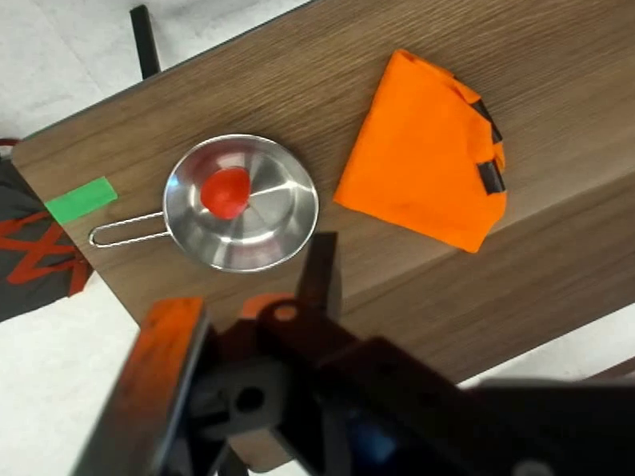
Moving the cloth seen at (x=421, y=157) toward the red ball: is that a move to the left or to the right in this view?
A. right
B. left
B
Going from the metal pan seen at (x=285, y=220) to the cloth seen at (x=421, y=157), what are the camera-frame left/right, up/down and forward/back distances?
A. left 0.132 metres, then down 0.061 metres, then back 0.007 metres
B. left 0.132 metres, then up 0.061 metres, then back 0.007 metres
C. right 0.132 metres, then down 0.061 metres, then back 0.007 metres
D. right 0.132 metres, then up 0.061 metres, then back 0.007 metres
D
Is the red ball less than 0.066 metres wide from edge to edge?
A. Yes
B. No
A
